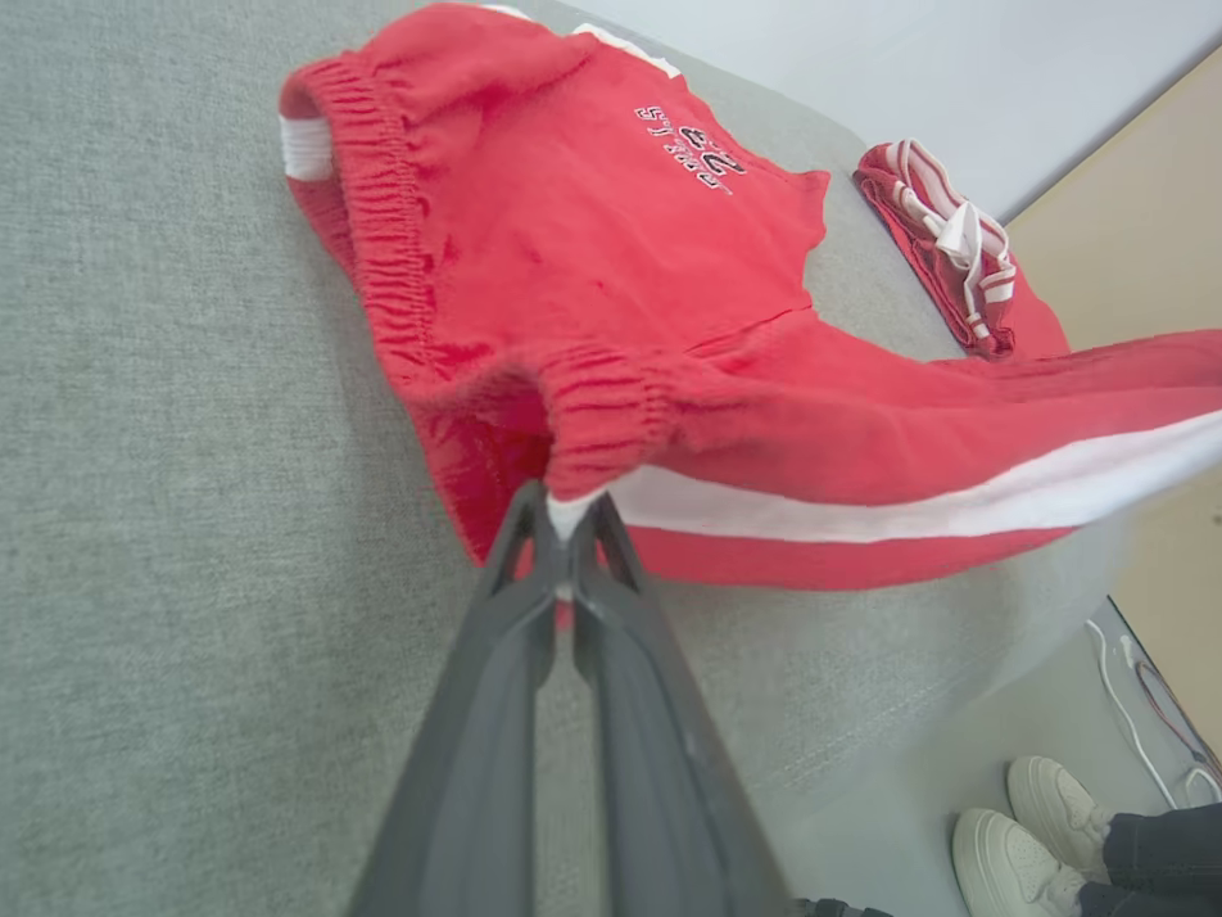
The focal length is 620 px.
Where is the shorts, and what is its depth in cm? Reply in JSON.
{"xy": [616, 289], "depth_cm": 22.0}
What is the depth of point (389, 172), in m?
0.165
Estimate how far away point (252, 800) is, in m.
0.126
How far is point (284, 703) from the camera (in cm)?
13.5
